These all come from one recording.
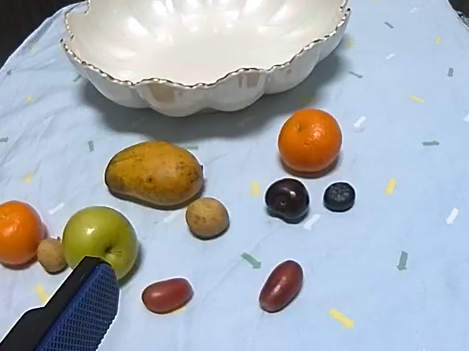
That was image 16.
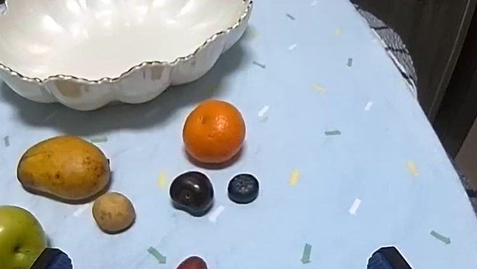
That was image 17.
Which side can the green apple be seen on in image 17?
Left
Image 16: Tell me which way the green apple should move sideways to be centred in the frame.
Right
